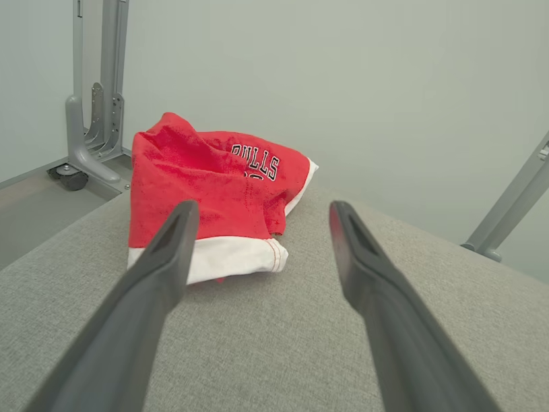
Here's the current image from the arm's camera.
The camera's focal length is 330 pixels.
<question>in the picture how much farther away the surface at (34, 36) is than the surface at (461, 330)
Reply in plain English.</question>
<answer>Relative to the camera, the surface at (34, 36) is deeper than the surface at (461, 330) by 29.5 centimeters.</answer>
<question>distance from camera to the surface at (98, 52)? Reply in plain English.</question>
<answer>From where the picture was taken, the surface at (98, 52) is about 79.6 centimeters away.</answer>
<question>Which lies at a shorter distance from the camera: the surface at (543, 359) or the surface at (424, 198)? Reply in plain English.</question>
<answer>In the depth comparison of the surface at (543, 359) and the surface at (424, 198), the closer one is the surface at (543, 359).</answer>
